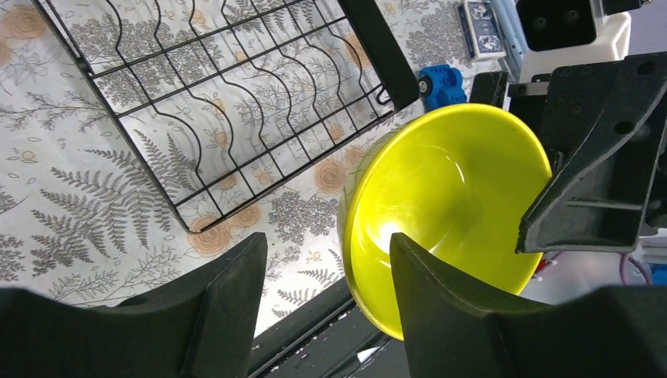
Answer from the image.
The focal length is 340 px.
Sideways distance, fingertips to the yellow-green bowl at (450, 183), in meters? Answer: Right: 0.069 m.
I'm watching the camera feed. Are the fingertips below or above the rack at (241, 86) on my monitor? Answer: Below.
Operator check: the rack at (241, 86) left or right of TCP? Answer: Left.
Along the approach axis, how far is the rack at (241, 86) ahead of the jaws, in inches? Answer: Approx. 9.4 in.
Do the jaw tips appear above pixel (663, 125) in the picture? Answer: No.
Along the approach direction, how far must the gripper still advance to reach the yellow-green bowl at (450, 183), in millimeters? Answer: Approx. 50 mm.
